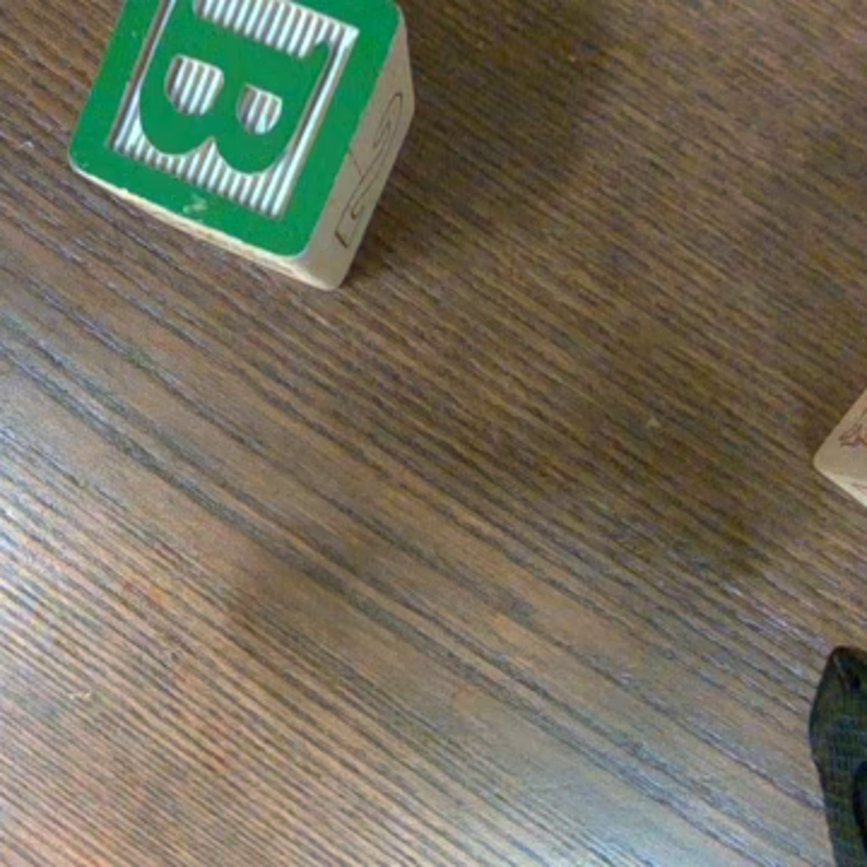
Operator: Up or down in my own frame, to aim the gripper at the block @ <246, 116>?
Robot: up
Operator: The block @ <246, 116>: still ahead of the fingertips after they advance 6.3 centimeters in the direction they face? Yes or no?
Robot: no
